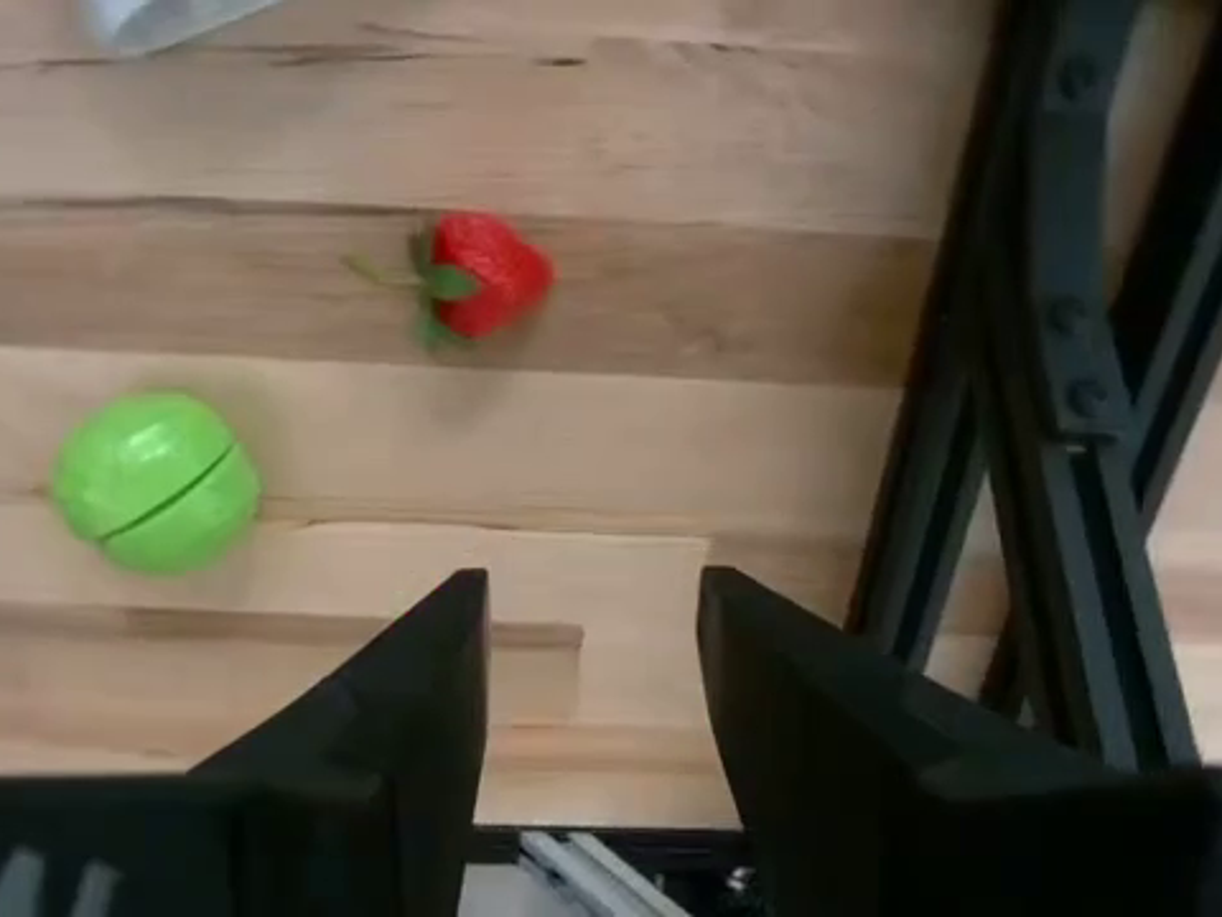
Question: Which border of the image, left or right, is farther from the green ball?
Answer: right

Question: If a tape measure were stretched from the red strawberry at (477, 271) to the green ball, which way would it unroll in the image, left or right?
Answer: left

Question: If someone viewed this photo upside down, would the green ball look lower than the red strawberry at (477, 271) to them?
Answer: no

